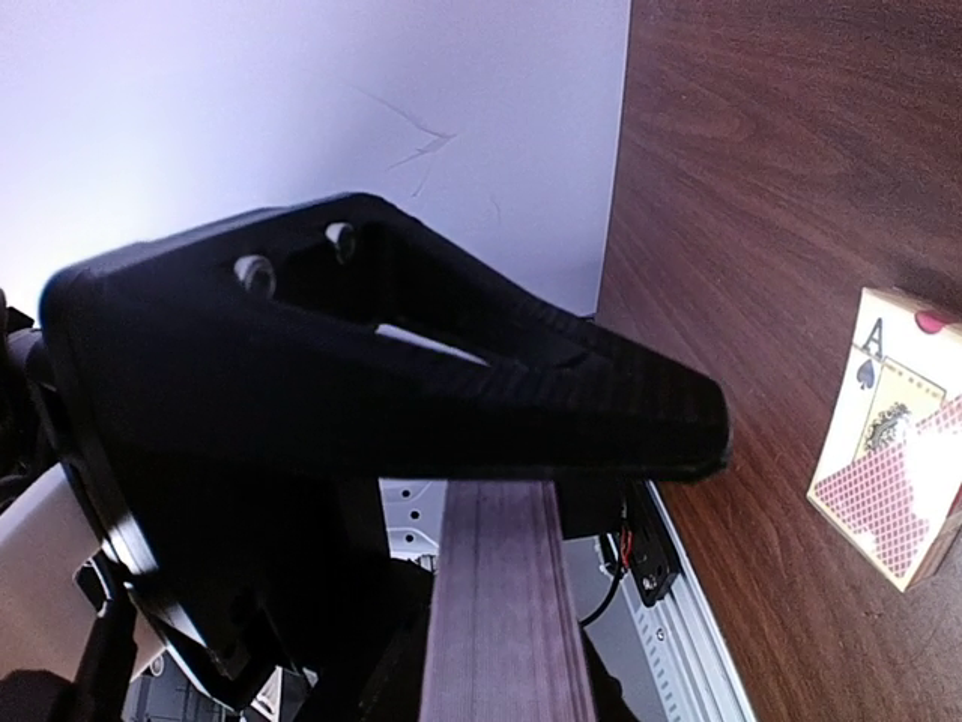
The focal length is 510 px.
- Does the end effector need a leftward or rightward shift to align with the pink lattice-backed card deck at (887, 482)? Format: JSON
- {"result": "right"}
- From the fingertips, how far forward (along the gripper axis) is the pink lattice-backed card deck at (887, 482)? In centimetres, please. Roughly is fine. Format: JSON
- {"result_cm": 5}
